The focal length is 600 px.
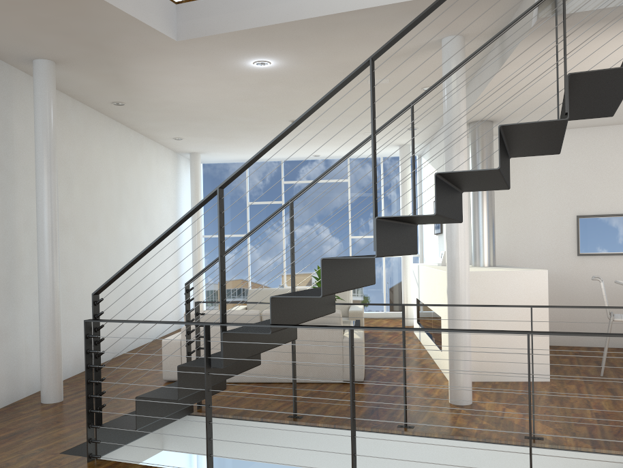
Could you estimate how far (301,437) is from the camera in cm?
360

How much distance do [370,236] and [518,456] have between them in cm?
605

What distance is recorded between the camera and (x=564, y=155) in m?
6.23

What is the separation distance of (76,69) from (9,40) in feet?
2.14

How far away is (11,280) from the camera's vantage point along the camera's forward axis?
4.22 m

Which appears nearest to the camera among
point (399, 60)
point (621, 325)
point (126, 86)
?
point (399, 60)

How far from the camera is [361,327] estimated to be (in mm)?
2474

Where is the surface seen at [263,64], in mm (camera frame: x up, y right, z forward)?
(1240, -353, 4463)

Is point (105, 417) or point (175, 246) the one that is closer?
point (105, 417)

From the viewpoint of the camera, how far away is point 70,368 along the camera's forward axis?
199 inches

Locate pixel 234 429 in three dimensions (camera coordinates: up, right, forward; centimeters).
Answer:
(-123, -48, 375)

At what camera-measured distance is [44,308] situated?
4.16 meters

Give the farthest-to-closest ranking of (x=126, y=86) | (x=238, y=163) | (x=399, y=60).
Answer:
(x=238, y=163)
(x=126, y=86)
(x=399, y=60)

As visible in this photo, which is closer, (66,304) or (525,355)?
(525,355)

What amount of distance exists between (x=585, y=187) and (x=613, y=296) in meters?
1.11

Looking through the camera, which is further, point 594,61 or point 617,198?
point 617,198

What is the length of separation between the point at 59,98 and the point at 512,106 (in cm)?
378

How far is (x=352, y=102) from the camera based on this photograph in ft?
18.7

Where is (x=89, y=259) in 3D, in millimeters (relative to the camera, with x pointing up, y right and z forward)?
(-234, -2033, 5483)

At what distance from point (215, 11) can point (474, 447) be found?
9.88ft

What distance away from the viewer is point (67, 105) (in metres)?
5.16

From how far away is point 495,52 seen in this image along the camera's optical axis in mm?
4171

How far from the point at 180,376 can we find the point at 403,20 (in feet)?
8.03
